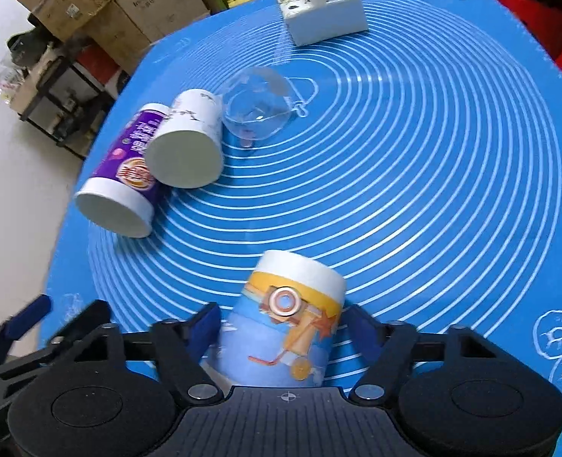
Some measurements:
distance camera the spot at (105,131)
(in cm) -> Approx. 39.5 centimetres.
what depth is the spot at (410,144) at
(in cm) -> Approx. 18.8 centimetres.
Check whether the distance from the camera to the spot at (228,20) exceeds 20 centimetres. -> Yes.
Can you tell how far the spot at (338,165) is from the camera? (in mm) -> Approx. 203 millimetres.
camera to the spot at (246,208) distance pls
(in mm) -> Approx. 218 millimetres.
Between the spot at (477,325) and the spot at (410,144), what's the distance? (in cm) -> Approx. 13.3 centimetres.
